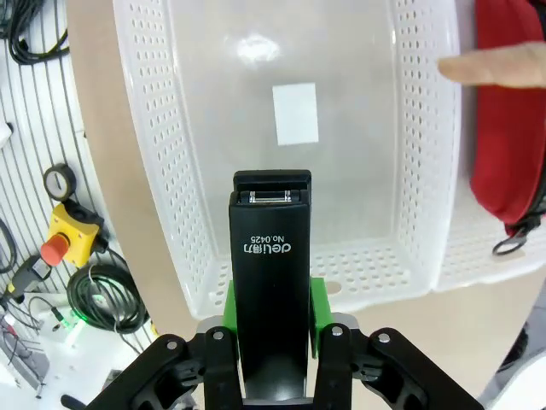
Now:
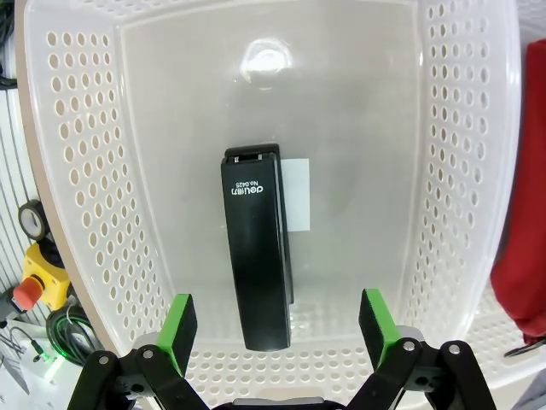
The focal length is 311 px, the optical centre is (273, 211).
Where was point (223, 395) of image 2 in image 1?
hidden
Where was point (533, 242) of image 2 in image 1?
[498, 143]
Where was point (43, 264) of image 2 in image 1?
[69, 220]
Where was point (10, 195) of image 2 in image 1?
[34, 161]
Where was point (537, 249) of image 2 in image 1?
[502, 149]
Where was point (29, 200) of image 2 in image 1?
[54, 164]
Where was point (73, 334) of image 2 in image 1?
[94, 296]
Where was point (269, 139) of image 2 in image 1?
[283, 70]
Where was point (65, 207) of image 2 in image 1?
[134, 110]
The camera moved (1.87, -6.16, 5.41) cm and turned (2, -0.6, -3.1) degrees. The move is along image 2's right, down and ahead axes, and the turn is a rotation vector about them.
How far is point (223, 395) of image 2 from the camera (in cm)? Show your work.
In image 1: hidden, so can't triangulate
Depth by eye ≈ 21.1 cm
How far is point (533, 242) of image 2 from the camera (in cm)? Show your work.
In image 1: (498, 143)
Lens distortion: too large to triangulate
Depth by eye ≈ 16.0 cm
